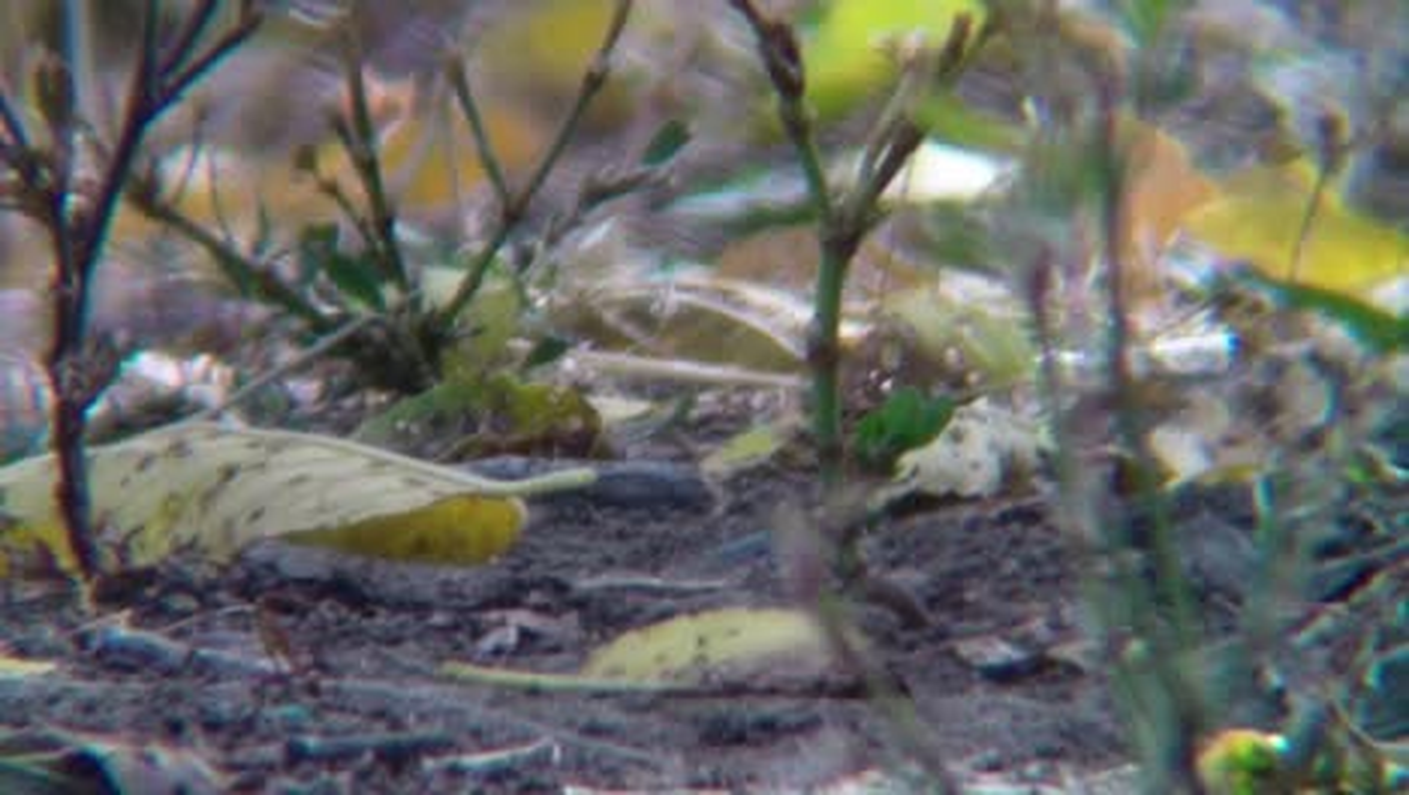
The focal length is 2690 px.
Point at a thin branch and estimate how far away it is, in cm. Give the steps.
Position in the image: (371, 170)
Edge pixels: (347, 34), (401, 290)
Apparent span = sqrt((401 - 347)^2 + (290 - 34)^2) = 262 px
Actual span ≈ 4.8 cm
Distance from the camera = focal length * actual span / apparent span = 2690 * 4.8 / 262 = 49.3 cm
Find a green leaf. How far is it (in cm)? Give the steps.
Position in the image: (901, 426)
Edge pixels: (856, 453), (949, 399)
Apparent span = sqrt((949 - 856)^2 + (453 - 399)^2) = 108 px
Actual span ≈ 1.6 cm
Distance from the camera = focal length * actual span / apparent span = 2690 * 1.6 / 108 = 39.9 cm
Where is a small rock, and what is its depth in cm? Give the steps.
Position in the image: (998, 657)
Edge pixels: (952, 645), (1037, 667)
Apparent span = sqrt((1037 - 952)^2 + (667 - 645)^2) = 88 px
Actual span ≈ 1.2 cm
Distance from the camera = focal length * actual span / apparent span = 2690 * 1.2 / 88 = 36.7 cm
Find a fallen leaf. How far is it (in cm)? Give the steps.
Position in the image: (690, 654)
Edge pixels: (444, 673), (826, 642)
Apparent span = sqrt((826 - 444)^2 + (673 - 642)^2) = 383 px
Actual span ≈ 5.2 cm
Distance from the camera = focal length * actual span / apparent span = 2690 * 5.2 / 383 = 36.5 cm
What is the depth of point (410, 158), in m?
0.600
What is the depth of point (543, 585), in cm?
41.7
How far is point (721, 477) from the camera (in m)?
0.480
